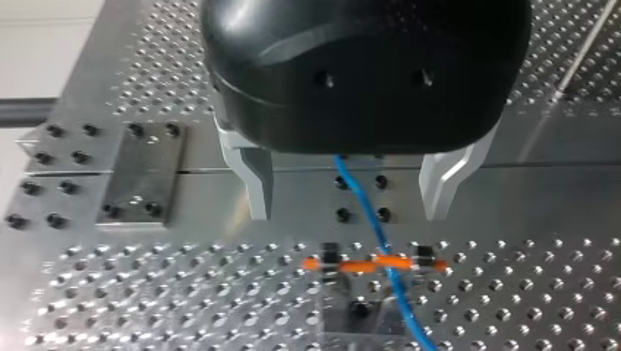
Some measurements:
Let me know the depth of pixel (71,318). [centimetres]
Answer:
It's roughly 28.7 centimetres from the lens.
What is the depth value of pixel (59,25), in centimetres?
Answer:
It's roughly 160.4 centimetres from the lens.
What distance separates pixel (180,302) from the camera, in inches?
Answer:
Somewhere near 11.5 inches.
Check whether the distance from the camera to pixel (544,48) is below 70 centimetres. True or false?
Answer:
true
